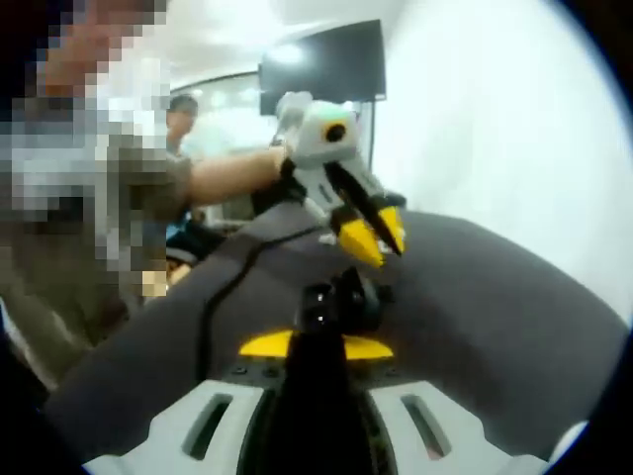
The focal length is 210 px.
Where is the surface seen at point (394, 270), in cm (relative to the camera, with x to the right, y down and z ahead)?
(8.8, 3.7, 22.8)

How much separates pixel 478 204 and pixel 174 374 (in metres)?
0.89

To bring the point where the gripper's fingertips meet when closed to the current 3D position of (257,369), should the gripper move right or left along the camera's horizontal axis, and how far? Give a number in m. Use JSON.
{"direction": "left", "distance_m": 0.036}

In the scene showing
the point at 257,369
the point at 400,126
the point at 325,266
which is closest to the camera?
the point at 257,369

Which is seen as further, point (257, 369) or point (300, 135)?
point (300, 135)

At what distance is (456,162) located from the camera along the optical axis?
726 millimetres

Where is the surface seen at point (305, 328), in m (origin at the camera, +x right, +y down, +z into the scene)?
(-0.006, 0.045, 0.099)

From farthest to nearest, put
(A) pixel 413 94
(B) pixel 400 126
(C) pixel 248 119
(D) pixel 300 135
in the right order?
(C) pixel 248 119
(B) pixel 400 126
(A) pixel 413 94
(D) pixel 300 135

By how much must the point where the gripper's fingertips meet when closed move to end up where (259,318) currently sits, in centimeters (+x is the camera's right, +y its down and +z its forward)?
(-5.3, 0.2, 1.1)

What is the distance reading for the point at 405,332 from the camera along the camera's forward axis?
0.13 m

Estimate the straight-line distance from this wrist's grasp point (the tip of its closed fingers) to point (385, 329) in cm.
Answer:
3.8

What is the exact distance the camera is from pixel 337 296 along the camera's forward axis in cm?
10.5

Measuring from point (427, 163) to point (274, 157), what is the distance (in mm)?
1023

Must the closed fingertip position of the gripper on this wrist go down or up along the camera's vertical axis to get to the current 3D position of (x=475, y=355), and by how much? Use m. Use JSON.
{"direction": "down", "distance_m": 0.025}

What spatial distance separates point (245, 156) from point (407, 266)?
28.7 cm

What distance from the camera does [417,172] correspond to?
1.13m

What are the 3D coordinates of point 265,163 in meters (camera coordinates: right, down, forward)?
(-0.079, -0.113, 0.294)

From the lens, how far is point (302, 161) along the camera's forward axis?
0.21 metres

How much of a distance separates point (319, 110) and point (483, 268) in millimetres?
300

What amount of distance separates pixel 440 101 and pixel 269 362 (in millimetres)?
1190

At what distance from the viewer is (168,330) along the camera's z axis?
10.8cm

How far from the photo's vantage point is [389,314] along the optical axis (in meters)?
0.15

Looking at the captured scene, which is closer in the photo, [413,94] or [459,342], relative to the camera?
[459,342]

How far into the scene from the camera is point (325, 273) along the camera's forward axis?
214mm

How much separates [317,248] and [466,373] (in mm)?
229

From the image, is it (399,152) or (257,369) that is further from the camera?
(399,152)

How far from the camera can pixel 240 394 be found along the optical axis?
5.3 centimetres
